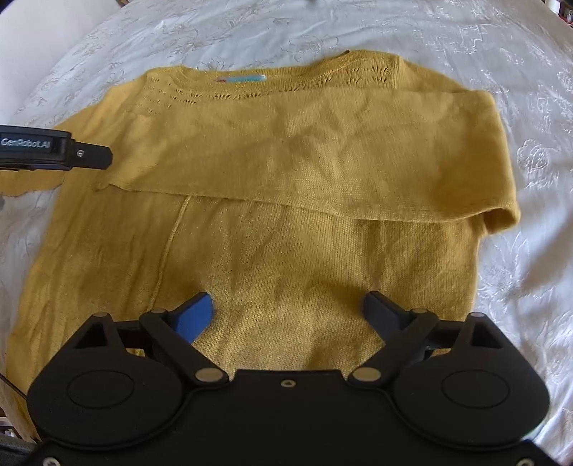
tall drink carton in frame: NO
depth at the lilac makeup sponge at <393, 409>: Not in the image
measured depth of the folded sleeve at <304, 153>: 167 mm
